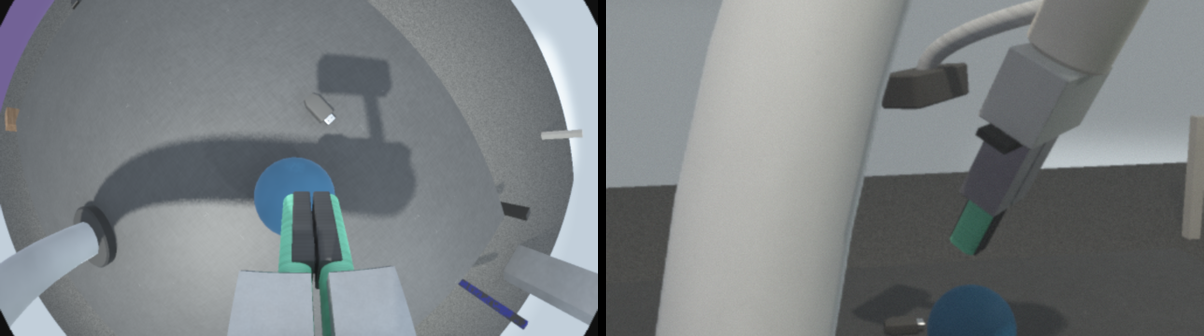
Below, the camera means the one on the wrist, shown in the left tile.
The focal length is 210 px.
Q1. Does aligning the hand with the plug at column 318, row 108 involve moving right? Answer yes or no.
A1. yes

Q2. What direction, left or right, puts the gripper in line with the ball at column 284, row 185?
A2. left

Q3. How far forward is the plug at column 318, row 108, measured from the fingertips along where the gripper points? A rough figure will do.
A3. approximately 0.11 m

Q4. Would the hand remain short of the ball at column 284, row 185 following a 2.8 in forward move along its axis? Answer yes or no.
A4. no

